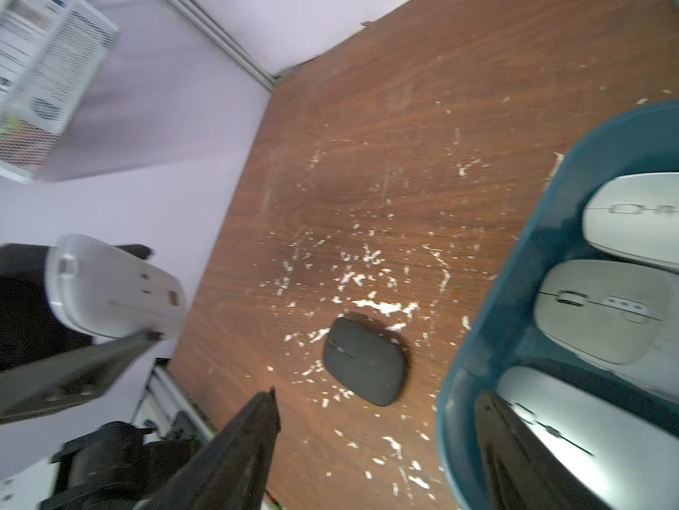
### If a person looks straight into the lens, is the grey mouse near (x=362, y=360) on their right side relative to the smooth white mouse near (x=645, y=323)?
yes

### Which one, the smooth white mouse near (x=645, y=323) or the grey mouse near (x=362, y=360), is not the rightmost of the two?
the grey mouse

